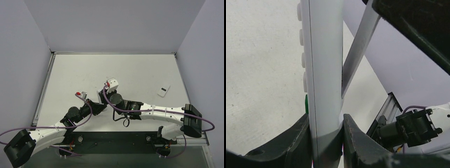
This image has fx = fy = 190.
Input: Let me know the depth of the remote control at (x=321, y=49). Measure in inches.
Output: 3.4
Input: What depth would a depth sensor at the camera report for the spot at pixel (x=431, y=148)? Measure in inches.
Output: 29.7
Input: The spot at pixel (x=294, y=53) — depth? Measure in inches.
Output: 15.8
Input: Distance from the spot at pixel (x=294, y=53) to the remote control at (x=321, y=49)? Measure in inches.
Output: 13.0
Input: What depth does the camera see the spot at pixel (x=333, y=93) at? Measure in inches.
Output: 3.8
